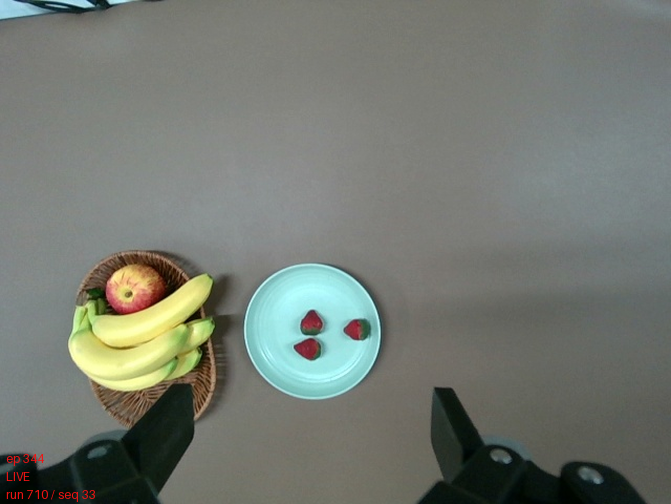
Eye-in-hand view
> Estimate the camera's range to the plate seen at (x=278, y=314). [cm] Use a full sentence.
The depth at the plate seen at (x=278, y=314) is 61 centimetres.
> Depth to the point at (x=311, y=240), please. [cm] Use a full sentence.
In camera coordinates, the point at (x=311, y=240) has a depth of 60 centimetres.
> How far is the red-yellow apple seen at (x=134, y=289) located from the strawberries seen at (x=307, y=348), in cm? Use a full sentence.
The red-yellow apple seen at (x=134, y=289) and the strawberries seen at (x=307, y=348) are 25 centimetres apart.
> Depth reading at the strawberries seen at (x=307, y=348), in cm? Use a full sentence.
Measured from the camera, the strawberries seen at (x=307, y=348) are 58 centimetres away.
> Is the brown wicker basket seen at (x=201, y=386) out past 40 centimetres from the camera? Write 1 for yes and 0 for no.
1
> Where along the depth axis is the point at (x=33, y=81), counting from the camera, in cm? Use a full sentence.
The estimated depth of the point at (x=33, y=81) from the camera is 62 centimetres.
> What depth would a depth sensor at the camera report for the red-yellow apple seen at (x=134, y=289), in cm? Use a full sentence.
Looking through the camera, the red-yellow apple seen at (x=134, y=289) is about 55 centimetres away.
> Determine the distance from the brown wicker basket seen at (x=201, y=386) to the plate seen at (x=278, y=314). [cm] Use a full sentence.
Measured point to point, the brown wicker basket seen at (x=201, y=386) and the plate seen at (x=278, y=314) are 16 centimetres apart.
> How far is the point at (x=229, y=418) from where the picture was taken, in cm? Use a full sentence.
The camera sees the point at (x=229, y=418) at a depth of 63 centimetres.
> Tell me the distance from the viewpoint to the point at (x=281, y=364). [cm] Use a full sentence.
The depth of the point at (x=281, y=364) is 61 centimetres.
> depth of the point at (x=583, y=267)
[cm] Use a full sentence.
By my estimate, the point at (x=583, y=267) is 57 centimetres from the camera.
